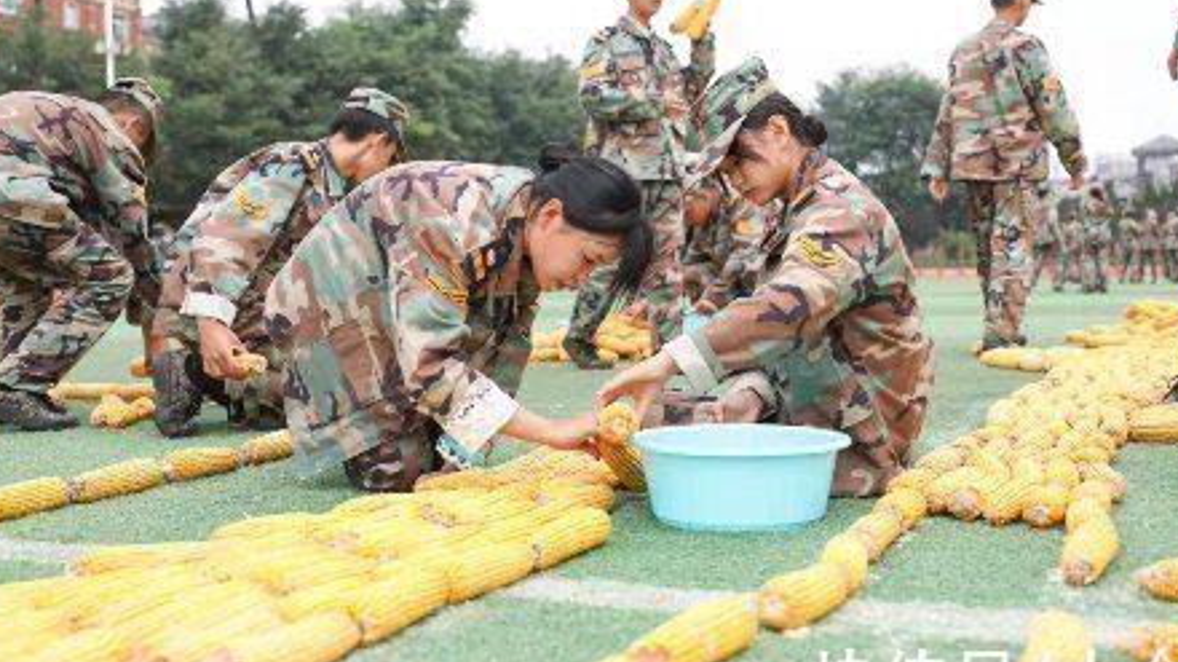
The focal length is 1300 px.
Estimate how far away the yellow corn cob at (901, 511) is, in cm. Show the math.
Opposite edges: (885, 495), (923, 516)
True span ≈ 12.2 cm
Apparent span = sqrt((923 - 885)^2 + (516 - 495)^2) = 43 px
Depth = focal length * true span / apparent span = 1300 * 12.2 / 43 = 368.8 cm
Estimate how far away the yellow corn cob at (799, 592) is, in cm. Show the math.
Opposite edges: (759, 612), (848, 582)
True span ≈ 19.2 cm
Apparent span = sqrt((848 - 759)^2 + (612 - 582)^2) = 94 px
Depth = focal length * true span / apparent span = 1300 * 19.2 / 94 = 265.5 cm
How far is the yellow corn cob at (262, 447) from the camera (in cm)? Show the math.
Opposite edges: (240, 454), (292, 441)
True span ≈ 20.7 cm
Apparent span = sqrt((292 - 240)^2 + (454 - 441)^2) = 54 px
Depth = focal length * true span / apparent span = 1300 * 20.7 / 54 = 498.3 cm
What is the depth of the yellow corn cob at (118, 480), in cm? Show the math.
Opposite edges: (72, 488), (163, 469)
True span ≈ 30.8 cm
Apparent span = sqrt((163 - 72)^2 + (488 - 469)^2) = 93 px
Depth = focal length * true span / apparent span = 1300 * 30.8 / 93 = 430.5 cm
